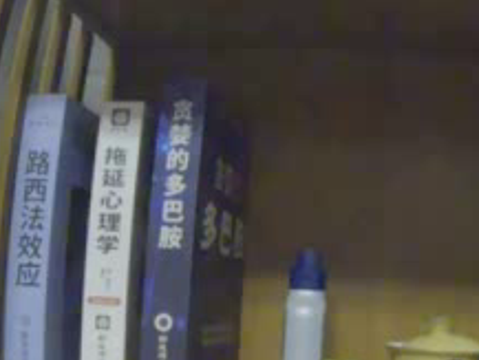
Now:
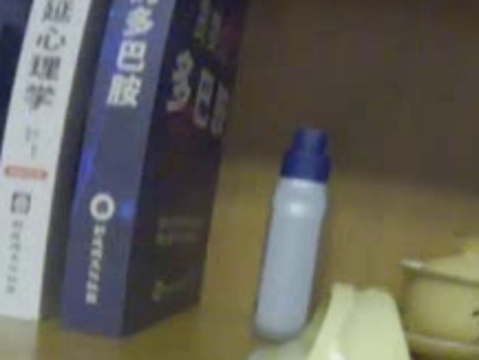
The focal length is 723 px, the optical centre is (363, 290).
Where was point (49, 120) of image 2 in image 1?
[117, 261]
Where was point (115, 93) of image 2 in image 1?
[164, 239]
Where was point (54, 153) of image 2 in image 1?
[123, 285]
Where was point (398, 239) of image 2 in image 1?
[386, 326]
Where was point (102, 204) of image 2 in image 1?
[163, 320]
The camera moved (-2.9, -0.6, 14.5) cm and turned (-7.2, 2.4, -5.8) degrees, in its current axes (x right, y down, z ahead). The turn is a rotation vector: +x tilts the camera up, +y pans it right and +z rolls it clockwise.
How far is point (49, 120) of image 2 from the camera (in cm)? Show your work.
Same point in image 1: (117, 261)
Lens distortion: too large to triangulate
Estimated depth: about 34.2 cm
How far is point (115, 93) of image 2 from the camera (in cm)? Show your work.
Same point in image 1: (164, 239)
Lens distortion: too large to triangulate
Estimated depth: about 33.9 cm
